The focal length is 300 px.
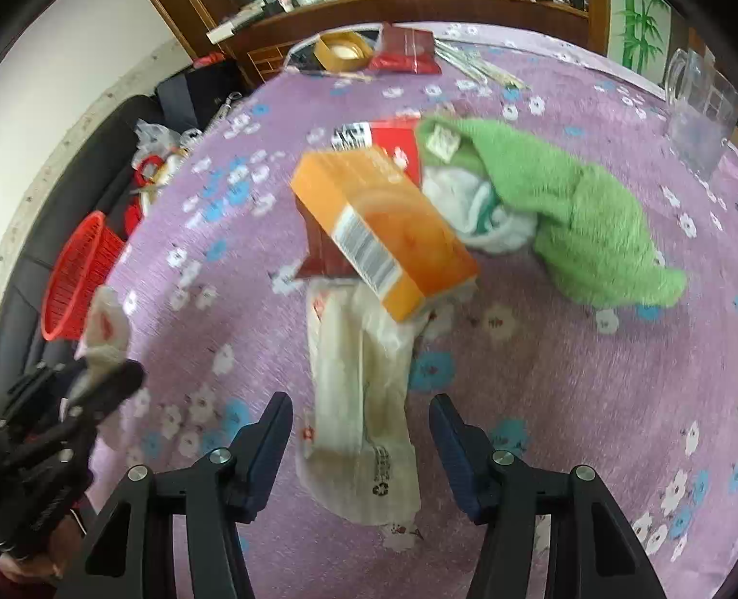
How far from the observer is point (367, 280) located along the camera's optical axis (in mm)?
134

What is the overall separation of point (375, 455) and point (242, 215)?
0.212 metres

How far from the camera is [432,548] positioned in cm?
10.2

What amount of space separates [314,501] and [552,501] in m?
0.117

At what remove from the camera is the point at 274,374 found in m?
0.161

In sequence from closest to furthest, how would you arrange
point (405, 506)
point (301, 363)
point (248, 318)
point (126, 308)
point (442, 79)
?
point (405, 506)
point (301, 363)
point (248, 318)
point (126, 308)
point (442, 79)

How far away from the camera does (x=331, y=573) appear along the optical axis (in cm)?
10.4

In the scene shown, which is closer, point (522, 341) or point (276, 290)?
point (522, 341)

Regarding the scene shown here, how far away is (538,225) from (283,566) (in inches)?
9.15

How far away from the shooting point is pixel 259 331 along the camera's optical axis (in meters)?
0.175

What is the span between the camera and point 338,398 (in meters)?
0.107

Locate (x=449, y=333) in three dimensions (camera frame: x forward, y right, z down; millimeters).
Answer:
(148, 42, 17)

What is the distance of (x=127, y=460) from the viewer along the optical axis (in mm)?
157

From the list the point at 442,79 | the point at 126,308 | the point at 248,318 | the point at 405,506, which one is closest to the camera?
the point at 405,506

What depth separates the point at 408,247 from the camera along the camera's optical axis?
126mm

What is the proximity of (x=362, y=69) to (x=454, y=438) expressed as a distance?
42.2 cm

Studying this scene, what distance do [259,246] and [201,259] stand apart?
6.1 centimetres

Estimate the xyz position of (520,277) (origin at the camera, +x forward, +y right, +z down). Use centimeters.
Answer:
(15.2, 8.6, -1.4)

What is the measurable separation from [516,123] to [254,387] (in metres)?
0.297

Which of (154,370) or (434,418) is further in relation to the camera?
(154,370)

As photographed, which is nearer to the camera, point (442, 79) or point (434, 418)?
point (434, 418)

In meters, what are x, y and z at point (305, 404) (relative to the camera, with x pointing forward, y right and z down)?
(0.150, -0.034, 0.056)

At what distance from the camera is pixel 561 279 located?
13.3 centimetres
